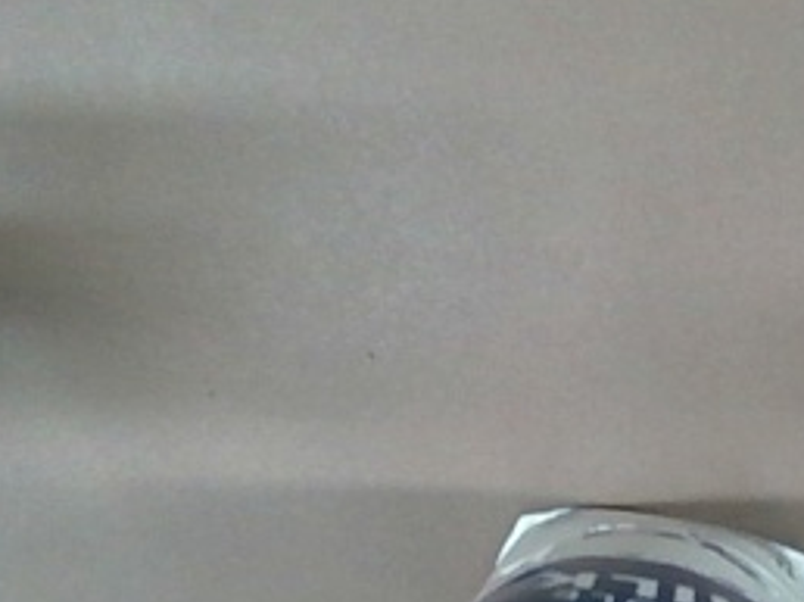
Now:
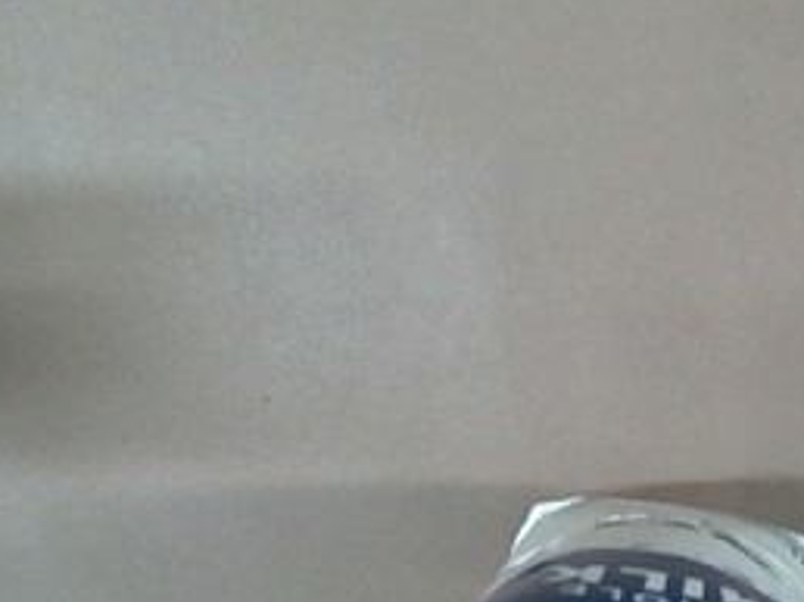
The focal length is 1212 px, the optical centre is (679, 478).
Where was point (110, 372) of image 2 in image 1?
[199, 319]
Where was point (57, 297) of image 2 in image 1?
[145, 232]
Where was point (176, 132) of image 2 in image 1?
[287, 51]
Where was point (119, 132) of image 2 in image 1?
[224, 48]
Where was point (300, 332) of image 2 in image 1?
[414, 283]
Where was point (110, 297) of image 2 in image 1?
[204, 235]
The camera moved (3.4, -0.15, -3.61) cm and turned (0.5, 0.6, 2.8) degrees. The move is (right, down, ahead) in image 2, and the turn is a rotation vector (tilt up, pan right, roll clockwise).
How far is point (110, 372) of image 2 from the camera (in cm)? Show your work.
Same point in image 1: (199, 319)
Lens distortion: small
With the camera's turn undone = (199, 319) rotated by (-0.5, -0.6, -2.8) degrees = (178, 353)
Parallax in x = 178 - 110 = 68 px
Pixels from centre = 178 - 679 = -501 px
Depth = (focal length * move right - pixels from centre * move ahead) / parallax = (1212 * 3.4 - (-501) * (-3.61)) / 68 = (4120.8 - 1808.61) / 68 = 2312.19 / 68 = 34.0 cm
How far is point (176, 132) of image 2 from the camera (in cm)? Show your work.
Same point in image 1: (287, 51)
Lens distortion: small
With the camera's turn undone = (287, 51) rotated by (-0.5, -0.6, -2.8) degrees = (254, 81)
Parallax in x = 254 - 176 = 78 px
Pixels from centre = 254 - 679 = -425 px
Depth = (focal length * move right - pixels from centre * move ahead) / parallax = (1212 * 3.4 - (-425) * (-3.61)) / 78 = (4120.8 - 1534.25) / 78 = 2586.55 / 78 = 33.2 cm
